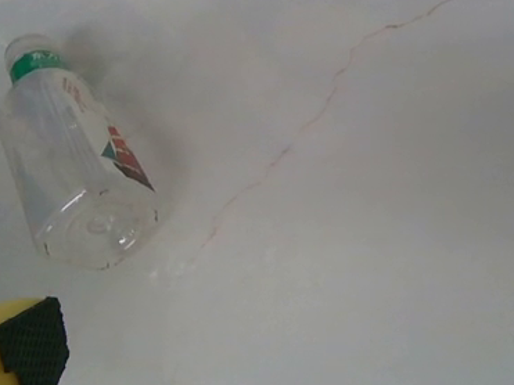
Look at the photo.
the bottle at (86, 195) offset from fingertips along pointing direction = 168 millimeters
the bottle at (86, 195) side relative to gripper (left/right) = Left
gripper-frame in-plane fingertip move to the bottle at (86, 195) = Left: 126 millimeters; down: 83 millimeters
